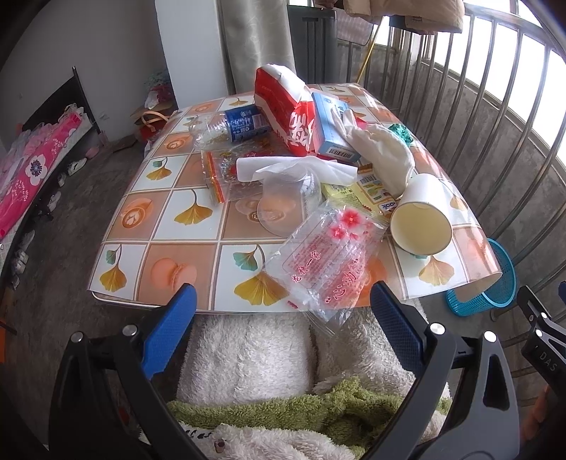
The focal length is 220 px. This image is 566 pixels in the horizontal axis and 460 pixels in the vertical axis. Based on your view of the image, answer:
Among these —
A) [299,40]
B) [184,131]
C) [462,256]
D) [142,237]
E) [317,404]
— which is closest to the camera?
[317,404]

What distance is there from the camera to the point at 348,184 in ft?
0.871

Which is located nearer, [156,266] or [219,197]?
[156,266]

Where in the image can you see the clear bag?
(325, 262)

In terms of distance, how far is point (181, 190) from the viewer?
0.305 m

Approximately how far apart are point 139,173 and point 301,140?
31.0 centimetres

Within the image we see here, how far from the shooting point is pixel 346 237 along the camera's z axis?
217mm

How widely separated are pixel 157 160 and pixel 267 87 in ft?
0.839

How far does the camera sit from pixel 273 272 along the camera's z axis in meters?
0.213

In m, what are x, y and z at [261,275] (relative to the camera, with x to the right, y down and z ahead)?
(-0.023, 0.051, 0.216)

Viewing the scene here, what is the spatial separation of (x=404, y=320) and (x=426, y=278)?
0.571ft

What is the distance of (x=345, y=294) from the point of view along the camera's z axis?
192mm

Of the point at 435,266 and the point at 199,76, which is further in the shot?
the point at 199,76

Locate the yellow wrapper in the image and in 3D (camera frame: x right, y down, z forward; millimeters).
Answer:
[367, 192], at (108, -43, 266)

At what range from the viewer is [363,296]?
197mm

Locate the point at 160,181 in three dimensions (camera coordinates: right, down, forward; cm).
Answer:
(-20.9, -7.5, 32.2)

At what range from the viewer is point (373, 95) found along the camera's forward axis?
147.1cm

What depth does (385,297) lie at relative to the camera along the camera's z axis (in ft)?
0.294

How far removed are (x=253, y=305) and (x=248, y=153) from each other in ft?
0.792
